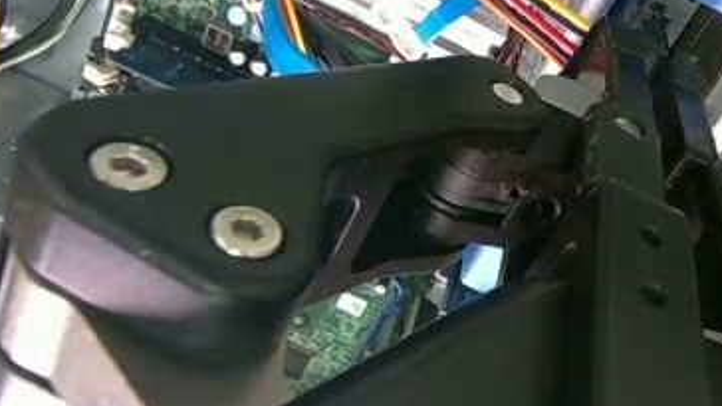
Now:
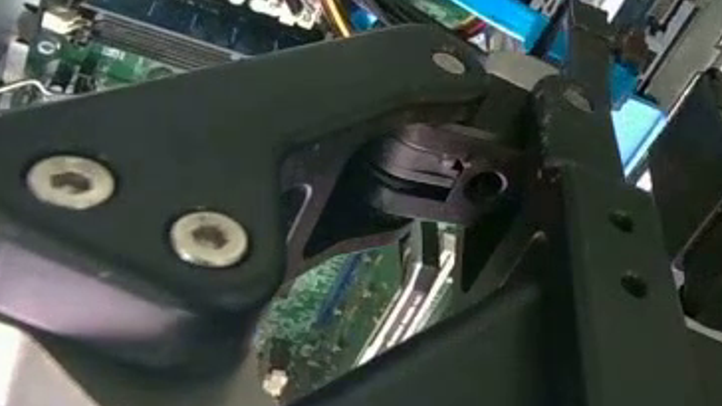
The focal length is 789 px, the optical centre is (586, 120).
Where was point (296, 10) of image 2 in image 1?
hidden
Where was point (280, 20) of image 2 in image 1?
hidden
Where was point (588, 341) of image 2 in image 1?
on the gripper
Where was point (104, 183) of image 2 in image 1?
on the gripper
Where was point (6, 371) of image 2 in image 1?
on the gripper
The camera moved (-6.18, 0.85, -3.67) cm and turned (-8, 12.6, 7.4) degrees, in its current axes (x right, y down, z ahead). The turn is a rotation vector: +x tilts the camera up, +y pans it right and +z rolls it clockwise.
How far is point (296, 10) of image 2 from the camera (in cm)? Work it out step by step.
Same point in image 1: hidden, so can't triangulate
Estimated depth ≈ 29.1 cm
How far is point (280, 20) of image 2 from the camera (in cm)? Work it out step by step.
Same point in image 1: hidden, so can't triangulate
Estimated depth ≈ 32.1 cm
